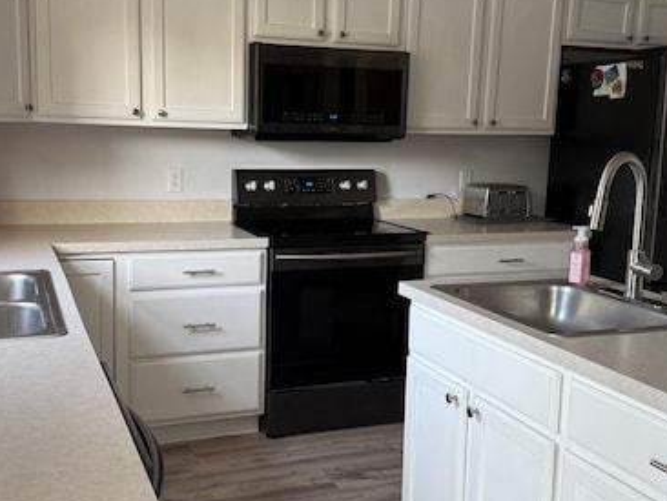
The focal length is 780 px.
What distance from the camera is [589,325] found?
88.6 inches

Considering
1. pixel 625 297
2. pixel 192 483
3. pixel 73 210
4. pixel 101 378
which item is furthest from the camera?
pixel 73 210

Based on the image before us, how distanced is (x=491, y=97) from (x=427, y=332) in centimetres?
192

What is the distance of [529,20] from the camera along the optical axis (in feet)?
12.7

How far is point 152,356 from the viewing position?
125 inches

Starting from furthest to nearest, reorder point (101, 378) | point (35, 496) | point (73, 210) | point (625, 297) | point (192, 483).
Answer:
point (73, 210) → point (192, 483) → point (625, 297) → point (101, 378) → point (35, 496)

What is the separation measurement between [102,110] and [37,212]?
1.97 feet

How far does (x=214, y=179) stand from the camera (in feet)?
12.3

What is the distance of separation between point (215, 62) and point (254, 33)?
0.70ft

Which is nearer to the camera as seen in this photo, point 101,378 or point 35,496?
point 35,496

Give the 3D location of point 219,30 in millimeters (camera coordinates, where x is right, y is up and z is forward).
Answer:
(-489, 944, 3333)

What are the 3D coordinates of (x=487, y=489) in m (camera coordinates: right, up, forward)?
(0.40, -0.62, 2.05)

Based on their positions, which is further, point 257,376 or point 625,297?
point 257,376

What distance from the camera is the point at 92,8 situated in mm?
3135

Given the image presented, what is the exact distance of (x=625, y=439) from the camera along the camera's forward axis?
157cm

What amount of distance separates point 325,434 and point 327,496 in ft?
1.88

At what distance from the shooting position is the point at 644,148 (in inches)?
138

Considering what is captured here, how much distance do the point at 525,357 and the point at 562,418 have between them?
0.56ft

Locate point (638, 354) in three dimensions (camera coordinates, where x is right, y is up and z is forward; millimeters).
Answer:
(650, -221, 1683)

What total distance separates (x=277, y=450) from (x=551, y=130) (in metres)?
2.12

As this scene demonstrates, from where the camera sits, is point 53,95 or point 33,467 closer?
point 33,467

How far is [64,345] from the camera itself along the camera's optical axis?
1.61 metres

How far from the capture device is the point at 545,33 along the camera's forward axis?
12.8 ft
